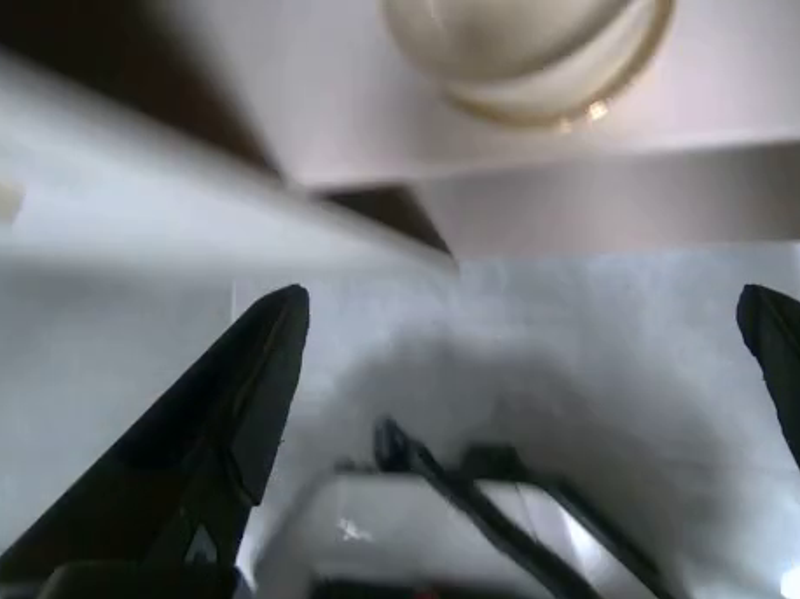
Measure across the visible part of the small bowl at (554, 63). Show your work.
Actual size: about 12.8 cm
Endpoints: (414, 63), (645, 63)
Size in the image = 645 - 414 = 231 px
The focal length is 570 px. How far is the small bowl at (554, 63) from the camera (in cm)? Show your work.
Distance from the camera = focal length * actual size / size in the image = 570 * 12.8 / 231 = 31.6 cm
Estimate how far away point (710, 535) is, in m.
0.663
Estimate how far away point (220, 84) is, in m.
0.386
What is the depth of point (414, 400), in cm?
77.5
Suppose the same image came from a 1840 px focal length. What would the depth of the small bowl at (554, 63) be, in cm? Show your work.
Distance from the camera = focal length * actual size / size in the image = 1840 * 12.8 / 231 = 102.0 cm
